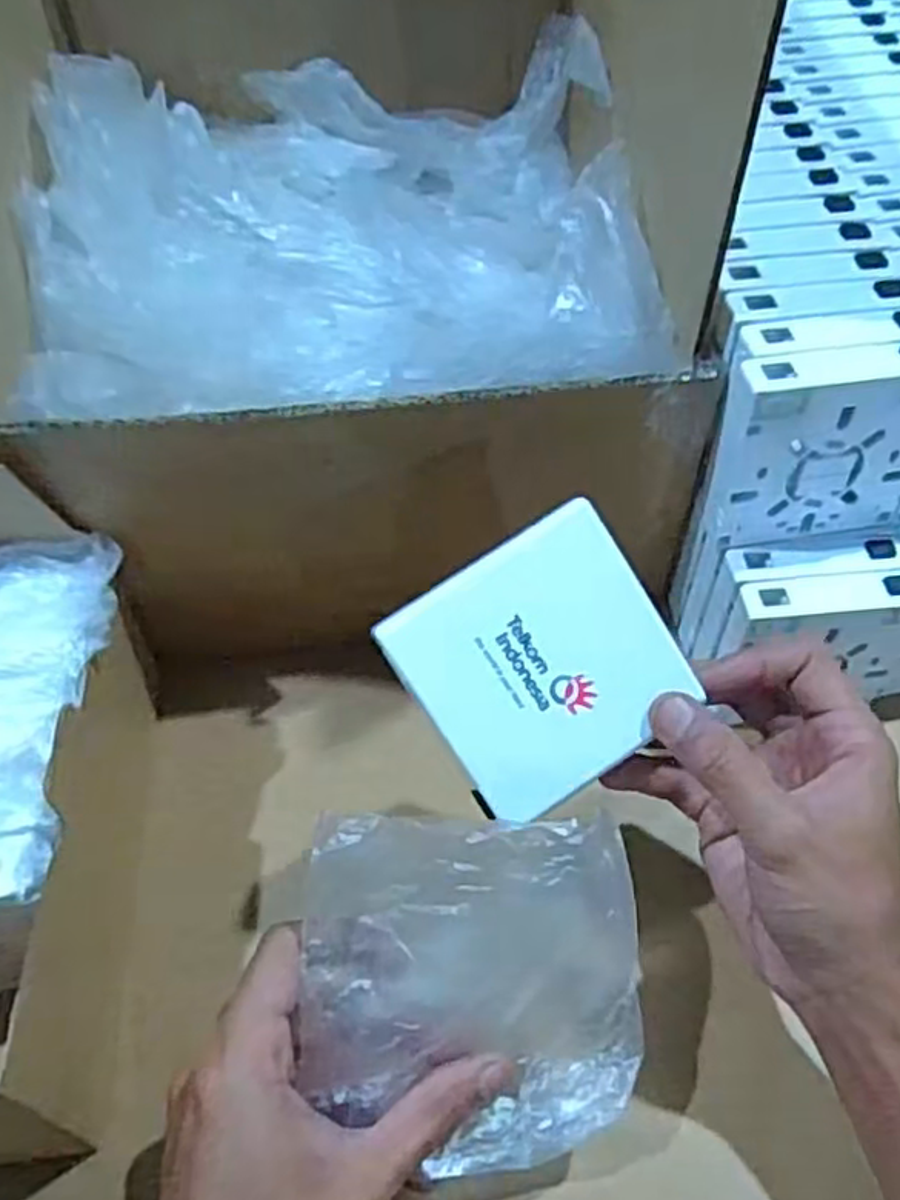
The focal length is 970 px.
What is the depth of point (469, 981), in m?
0.32
